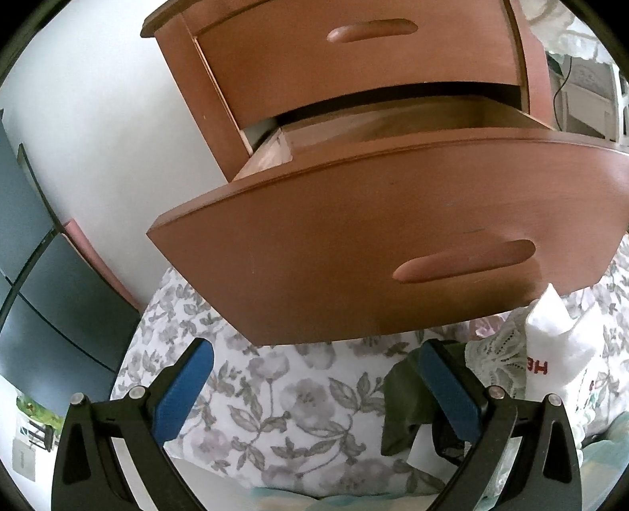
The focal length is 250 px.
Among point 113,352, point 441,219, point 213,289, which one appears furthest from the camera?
point 113,352

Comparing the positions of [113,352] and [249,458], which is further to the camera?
[113,352]

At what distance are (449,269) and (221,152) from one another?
0.954 feet

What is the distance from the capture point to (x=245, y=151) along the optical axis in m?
0.285

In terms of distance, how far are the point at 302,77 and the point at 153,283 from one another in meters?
1.401

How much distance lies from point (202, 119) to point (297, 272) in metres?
0.250

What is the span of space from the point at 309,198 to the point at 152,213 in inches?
40.47

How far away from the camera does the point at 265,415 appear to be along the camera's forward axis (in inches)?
10.77

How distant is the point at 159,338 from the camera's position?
0.448 meters

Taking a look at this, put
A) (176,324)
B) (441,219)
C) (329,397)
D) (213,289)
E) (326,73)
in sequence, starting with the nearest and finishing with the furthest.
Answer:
(441,219) → (213,289) → (326,73) → (329,397) → (176,324)

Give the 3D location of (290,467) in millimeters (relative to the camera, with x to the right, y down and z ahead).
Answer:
(-29, 252, 209)

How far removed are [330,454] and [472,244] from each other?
0.265 meters

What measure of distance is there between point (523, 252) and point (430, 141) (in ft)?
0.333

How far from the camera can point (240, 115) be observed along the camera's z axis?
25.8 cm

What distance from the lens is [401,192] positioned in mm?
101

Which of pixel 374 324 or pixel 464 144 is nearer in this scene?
pixel 464 144

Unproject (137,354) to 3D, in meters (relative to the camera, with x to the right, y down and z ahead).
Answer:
(-0.424, 0.228, 0.432)

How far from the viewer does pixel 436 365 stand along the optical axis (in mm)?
88

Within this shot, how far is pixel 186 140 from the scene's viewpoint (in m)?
0.649

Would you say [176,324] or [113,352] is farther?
[113,352]

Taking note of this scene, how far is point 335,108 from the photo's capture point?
0.346 metres

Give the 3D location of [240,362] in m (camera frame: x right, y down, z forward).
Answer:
(-0.118, 0.169, 0.349)

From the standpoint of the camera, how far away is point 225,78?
222 mm
